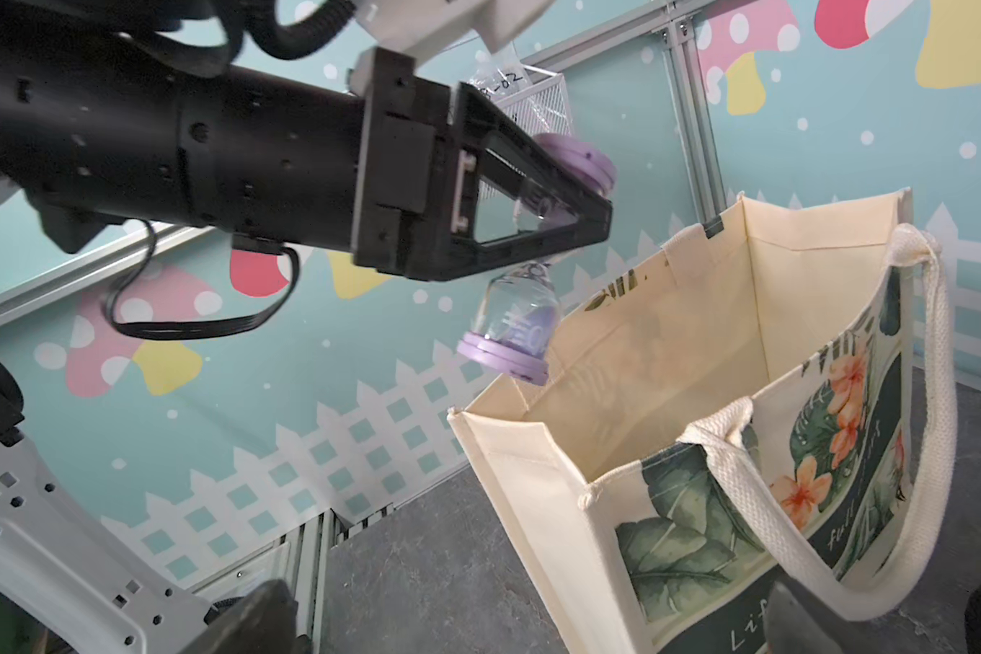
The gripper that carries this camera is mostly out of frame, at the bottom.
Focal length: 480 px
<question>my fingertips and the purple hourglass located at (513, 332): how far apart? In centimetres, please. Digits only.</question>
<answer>13.0</answer>
